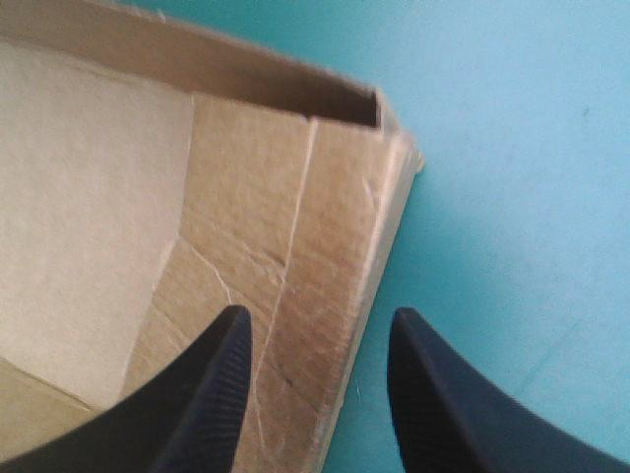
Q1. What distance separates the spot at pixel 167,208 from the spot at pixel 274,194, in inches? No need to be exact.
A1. 5 inches

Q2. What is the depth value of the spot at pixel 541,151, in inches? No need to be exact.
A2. 9 inches

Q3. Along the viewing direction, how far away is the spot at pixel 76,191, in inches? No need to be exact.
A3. 11 inches

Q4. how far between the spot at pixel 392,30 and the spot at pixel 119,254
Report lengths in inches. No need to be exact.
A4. 7 inches

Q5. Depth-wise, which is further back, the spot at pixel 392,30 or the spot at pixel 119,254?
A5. the spot at pixel 119,254

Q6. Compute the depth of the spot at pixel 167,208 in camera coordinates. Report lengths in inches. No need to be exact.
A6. 10 inches

